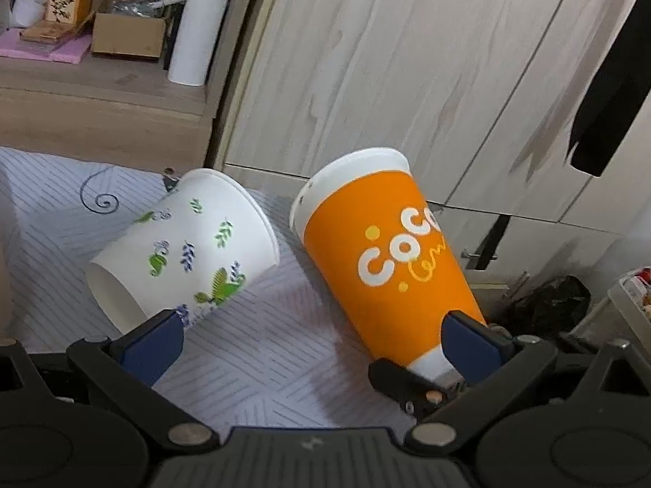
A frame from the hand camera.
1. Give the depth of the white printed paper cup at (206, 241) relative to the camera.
18.8 cm
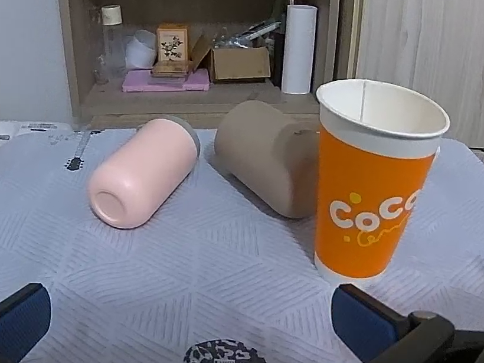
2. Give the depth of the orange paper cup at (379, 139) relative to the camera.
23.1 cm
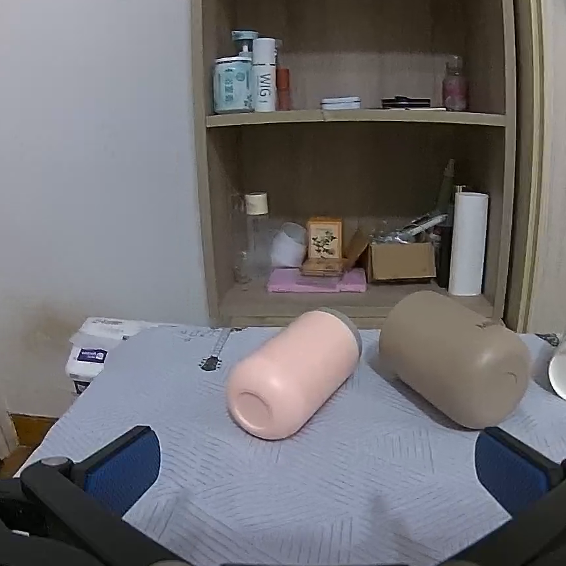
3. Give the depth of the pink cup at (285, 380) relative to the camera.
31.7 cm
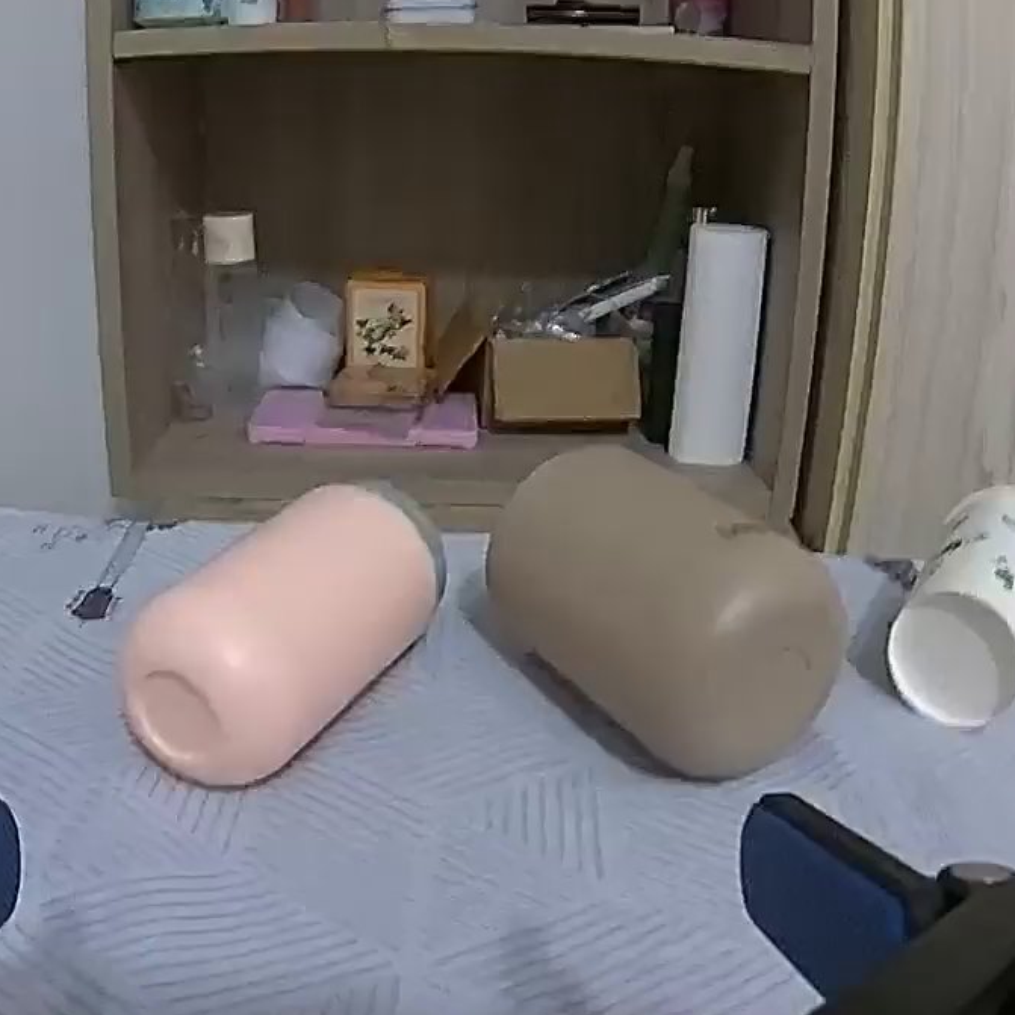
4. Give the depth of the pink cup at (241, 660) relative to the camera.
30.3 cm
